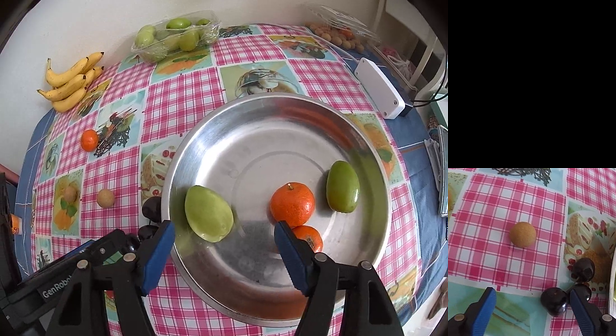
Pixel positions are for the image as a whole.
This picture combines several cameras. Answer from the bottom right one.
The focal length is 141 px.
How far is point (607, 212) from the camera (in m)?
0.196
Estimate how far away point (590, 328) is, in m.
0.075
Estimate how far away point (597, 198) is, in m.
0.196
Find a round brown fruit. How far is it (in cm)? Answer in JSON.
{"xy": [523, 234], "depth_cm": 12.9}
